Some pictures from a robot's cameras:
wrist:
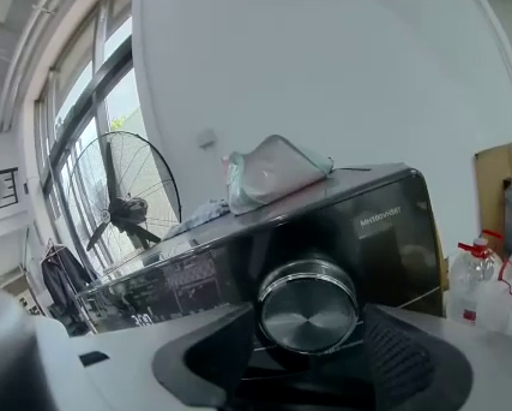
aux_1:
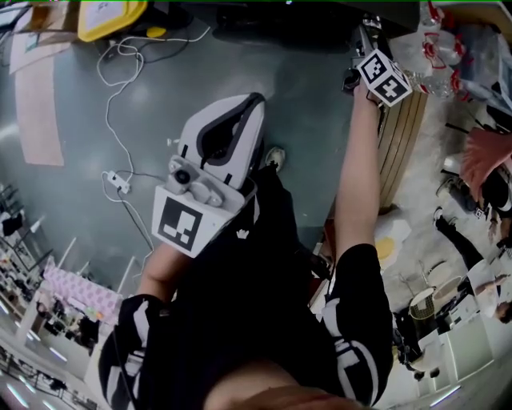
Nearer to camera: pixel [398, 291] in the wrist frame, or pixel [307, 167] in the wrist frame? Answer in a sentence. Pretty sure it's pixel [398, 291] in the wrist frame.
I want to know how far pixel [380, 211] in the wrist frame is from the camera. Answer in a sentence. That's 8.2 cm.
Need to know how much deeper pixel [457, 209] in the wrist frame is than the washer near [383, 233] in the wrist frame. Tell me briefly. Roughly 58.0 cm.
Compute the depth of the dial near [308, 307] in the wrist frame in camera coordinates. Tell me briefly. Maybe 8.0 cm.
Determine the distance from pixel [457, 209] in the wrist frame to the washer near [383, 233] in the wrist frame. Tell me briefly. Around 126.1 cm, point to point.
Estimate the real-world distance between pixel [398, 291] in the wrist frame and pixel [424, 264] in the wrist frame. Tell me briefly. Close to 2.4 cm.
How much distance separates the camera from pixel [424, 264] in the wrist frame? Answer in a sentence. It's roughly 7.4 cm from the lens.
